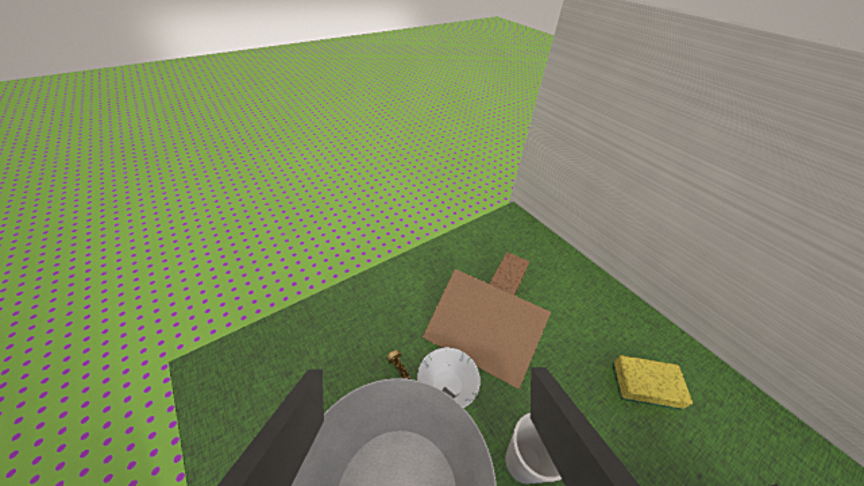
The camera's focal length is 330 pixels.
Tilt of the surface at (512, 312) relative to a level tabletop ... 31 deg
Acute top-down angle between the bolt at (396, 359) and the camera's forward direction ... 37 deg
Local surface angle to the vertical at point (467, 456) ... 15 deg
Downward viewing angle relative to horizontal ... 46 deg
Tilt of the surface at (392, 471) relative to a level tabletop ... 0 deg
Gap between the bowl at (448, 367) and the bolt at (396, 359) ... 0.020 m
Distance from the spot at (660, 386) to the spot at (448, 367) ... 0.303 m
